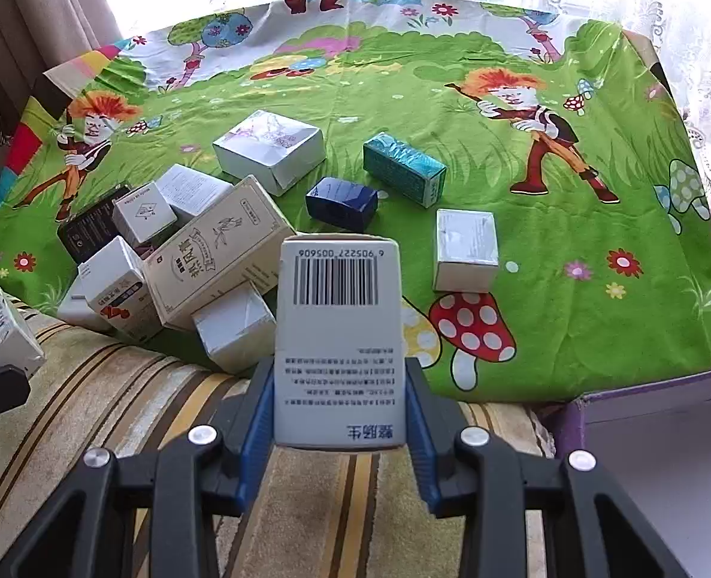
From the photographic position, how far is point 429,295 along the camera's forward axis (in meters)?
0.25

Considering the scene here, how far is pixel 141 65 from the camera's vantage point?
0.50 meters

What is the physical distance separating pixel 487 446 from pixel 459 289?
0.571 ft

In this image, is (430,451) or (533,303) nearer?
(430,451)

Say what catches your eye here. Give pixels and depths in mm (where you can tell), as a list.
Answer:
- barcode (337, 281): 116 mm
- teal box (404, 166): 273 mm
- dark blue box (341, 202): 266 mm
- open purple carton (695, 466)
- tall beige box (221, 250): 206 mm

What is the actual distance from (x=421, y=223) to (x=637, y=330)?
0.19 m

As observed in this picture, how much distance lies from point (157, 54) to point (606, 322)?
780 mm

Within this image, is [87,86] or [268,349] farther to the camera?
[87,86]

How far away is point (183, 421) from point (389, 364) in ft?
0.38

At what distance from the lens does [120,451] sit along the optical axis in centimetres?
13.9

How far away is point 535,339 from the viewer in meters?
0.22

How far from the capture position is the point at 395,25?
1.593ft

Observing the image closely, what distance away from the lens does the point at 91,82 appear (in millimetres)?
421

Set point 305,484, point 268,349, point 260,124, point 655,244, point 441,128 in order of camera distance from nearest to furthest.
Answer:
point 305,484
point 268,349
point 655,244
point 260,124
point 441,128

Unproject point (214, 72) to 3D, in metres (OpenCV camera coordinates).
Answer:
(-0.231, -0.355, 0.499)

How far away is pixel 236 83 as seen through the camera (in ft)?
1.50

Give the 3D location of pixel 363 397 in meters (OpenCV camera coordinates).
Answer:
(0.002, 0.032, 0.106)

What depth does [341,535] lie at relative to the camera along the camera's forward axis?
117 mm
